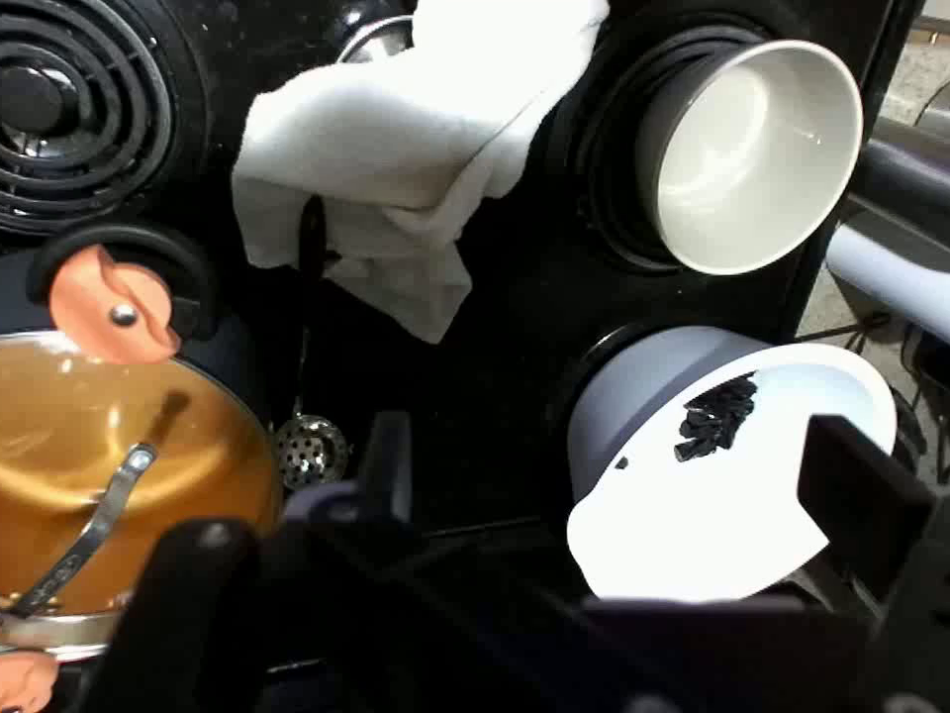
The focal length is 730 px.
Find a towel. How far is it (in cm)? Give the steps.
Pixel: (393, 135)
Opposite edges: (309, 70), (519, 178)
Apparent size = sqrt((519 - 309)^2 + (178 - 70)^2) = 236 px
Physical size: about 14.4 cm
Depth = focal length * physical size / apparent size = 730 * 14.4 / 236 = 44.5 cm
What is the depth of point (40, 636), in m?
0.453
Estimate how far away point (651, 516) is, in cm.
69.2
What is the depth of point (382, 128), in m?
0.430
